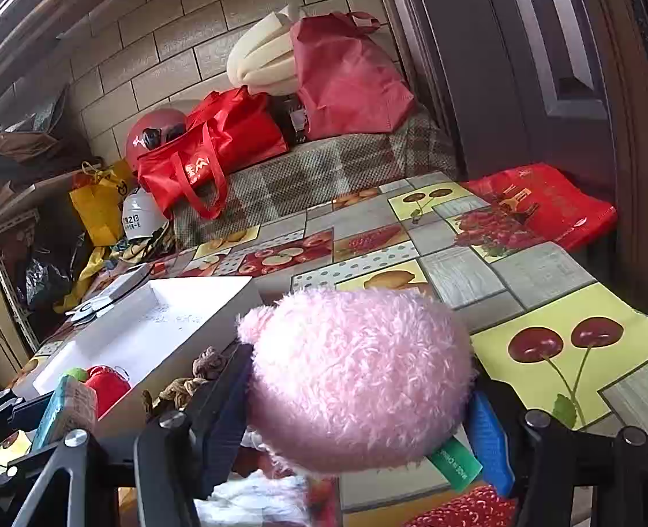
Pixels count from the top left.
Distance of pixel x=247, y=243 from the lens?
Pixel x=247, y=243 has a depth from the camera of 27.1 in.
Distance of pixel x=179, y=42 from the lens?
Pixel x=179, y=42 has a depth from the camera of 39.5 in.
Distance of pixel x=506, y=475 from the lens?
Pixel x=506, y=475 has a depth from the camera of 2.4 in.
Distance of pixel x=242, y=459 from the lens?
Pixel x=242, y=459 has a depth from the camera of 8.3 in.
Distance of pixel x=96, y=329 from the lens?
Pixel x=96, y=329 has a depth from the camera of 17.5 in.
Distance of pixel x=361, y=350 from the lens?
Pixel x=361, y=350 has a depth from the camera of 3.5 in.
